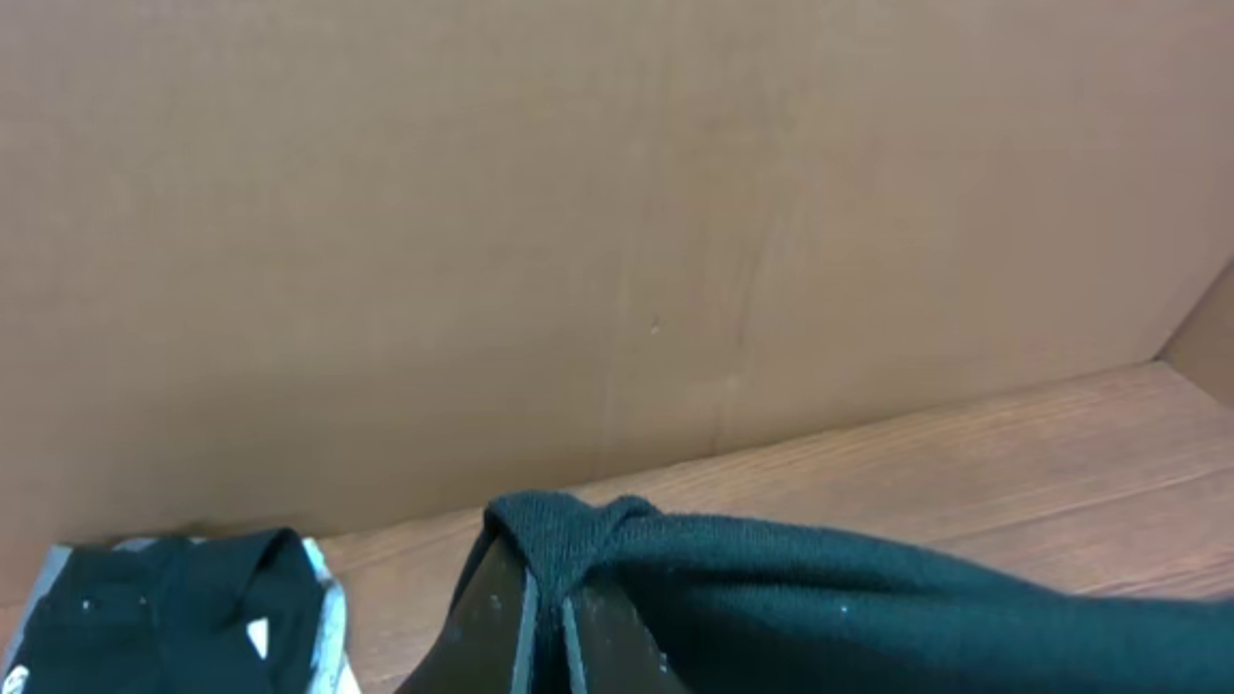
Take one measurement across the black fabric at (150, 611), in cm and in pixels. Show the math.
True size ≈ 21.4 cm
Endpoints: (33, 611), (318, 611)
Apparent size = 318 - 33 = 285 px
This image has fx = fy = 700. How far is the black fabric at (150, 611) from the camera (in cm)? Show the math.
Distance from the camera = focal length × true size / apparent size = 700 × 21.4 / 285 = 52.6 cm
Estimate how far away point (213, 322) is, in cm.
51.6
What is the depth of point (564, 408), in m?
0.699
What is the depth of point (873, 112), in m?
0.552
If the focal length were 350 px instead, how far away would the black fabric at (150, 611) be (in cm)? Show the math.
Distance from the camera = focal length × true size / apparent size = 350 × 21.4 / 285 = 26.3 cm
